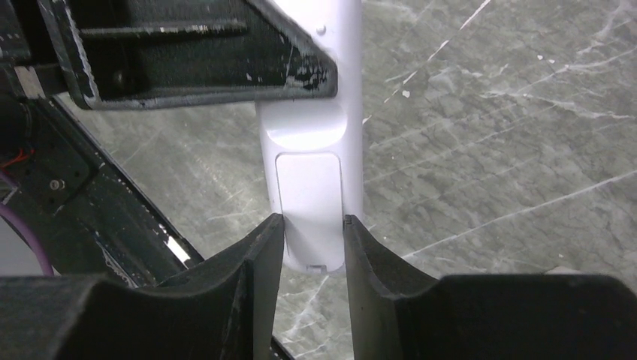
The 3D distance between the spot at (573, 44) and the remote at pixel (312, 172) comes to 294 mm.
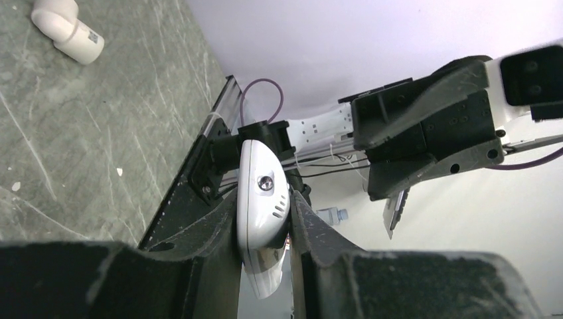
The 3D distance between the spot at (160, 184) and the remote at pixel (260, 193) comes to 334 mm.
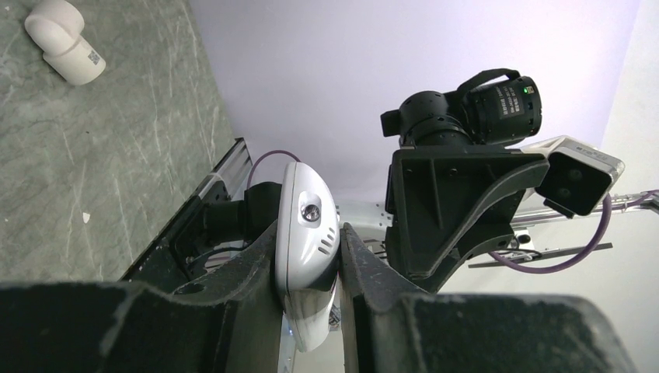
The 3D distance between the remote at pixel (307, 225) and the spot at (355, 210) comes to 450 mm.
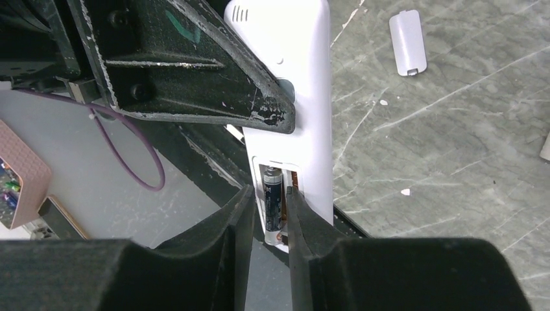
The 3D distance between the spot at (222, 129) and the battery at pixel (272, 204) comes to 258 mm.
